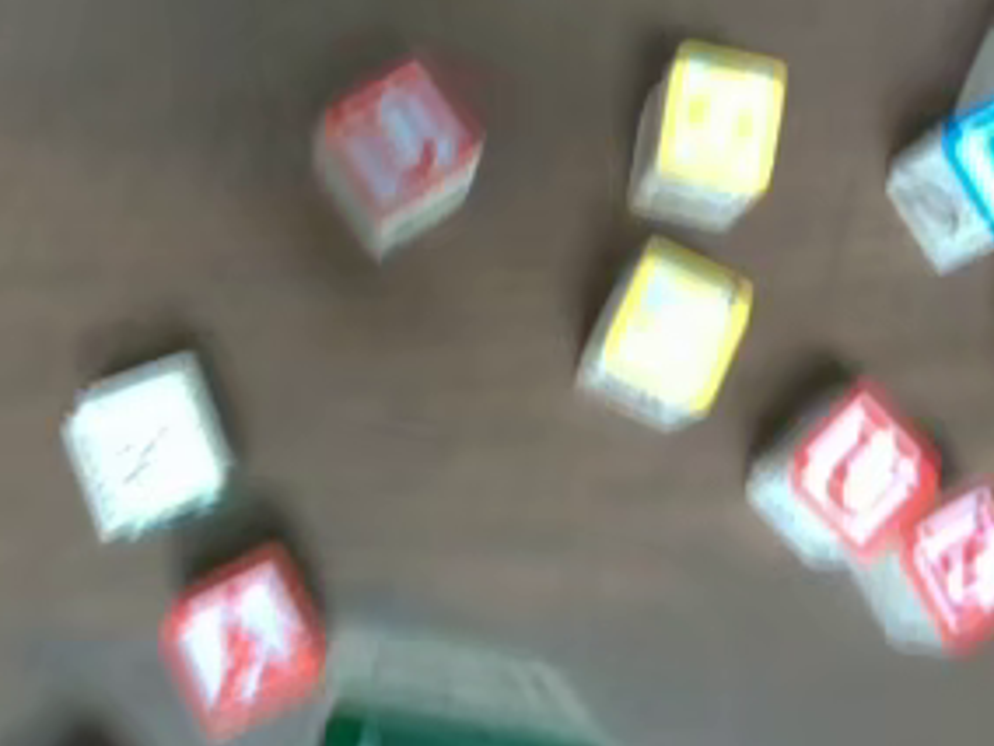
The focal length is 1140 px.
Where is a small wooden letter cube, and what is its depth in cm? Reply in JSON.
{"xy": [673, 323], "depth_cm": 27.8}
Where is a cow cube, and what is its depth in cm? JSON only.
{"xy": [145, 439], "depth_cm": 26.4}
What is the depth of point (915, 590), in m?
0.281
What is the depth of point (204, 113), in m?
0.302
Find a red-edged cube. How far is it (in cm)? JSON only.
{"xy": [246, 646], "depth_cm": 26.4}
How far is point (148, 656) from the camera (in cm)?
29.1
